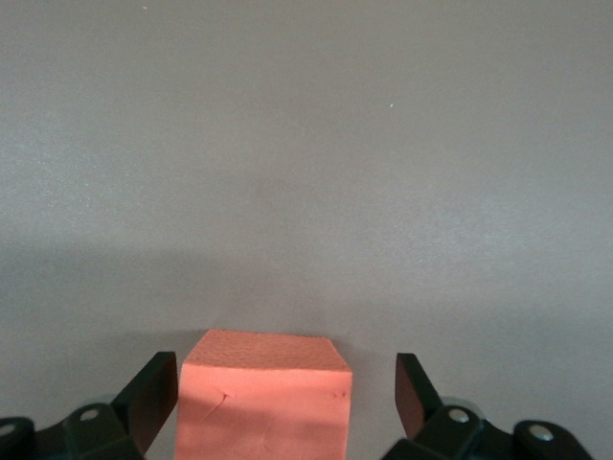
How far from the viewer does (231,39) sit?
19.1 cm

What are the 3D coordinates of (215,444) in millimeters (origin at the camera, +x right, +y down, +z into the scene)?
(-32, 71, 125)

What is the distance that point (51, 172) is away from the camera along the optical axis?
0.583 ft

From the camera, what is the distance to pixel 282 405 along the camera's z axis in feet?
0.419

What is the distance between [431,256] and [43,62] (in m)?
0.217

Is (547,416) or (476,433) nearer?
(476,433)

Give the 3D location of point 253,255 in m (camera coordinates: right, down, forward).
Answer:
(-0.028, 0.011, 0.185)

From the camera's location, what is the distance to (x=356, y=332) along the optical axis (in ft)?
0.615

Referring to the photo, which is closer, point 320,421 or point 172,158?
point 320,421

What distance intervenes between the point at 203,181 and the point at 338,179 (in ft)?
0.223

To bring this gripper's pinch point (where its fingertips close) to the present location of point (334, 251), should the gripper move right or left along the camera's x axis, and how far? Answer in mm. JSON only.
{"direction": "right", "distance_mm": 23}

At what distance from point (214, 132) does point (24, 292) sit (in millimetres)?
117

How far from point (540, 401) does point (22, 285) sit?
0.266m

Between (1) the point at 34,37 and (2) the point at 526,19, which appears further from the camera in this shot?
(2) the point at 526,19

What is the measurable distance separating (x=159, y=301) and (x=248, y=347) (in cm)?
5.4

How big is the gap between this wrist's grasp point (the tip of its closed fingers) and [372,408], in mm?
53

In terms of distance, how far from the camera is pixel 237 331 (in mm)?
181

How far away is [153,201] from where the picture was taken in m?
0.182

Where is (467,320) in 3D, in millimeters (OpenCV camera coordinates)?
(83, 45, 194)

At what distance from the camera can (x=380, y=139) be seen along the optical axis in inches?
7.70

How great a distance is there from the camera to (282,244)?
0.612 ft

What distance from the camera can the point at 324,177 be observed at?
19.1cm

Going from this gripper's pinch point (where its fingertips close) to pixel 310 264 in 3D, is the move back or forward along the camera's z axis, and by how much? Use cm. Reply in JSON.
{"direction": "forward", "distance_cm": 2.3}

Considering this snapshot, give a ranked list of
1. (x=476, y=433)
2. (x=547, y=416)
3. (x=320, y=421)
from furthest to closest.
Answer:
(x=547, y=416) → (x=320, y=421) → (x=476, y=433)

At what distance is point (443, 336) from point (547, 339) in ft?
0.192

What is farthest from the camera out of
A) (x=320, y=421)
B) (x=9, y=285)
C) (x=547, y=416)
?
(x=547, y=416)

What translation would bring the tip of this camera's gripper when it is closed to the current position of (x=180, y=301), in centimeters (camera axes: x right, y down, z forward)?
(-5.2, -3.0, 1.5)
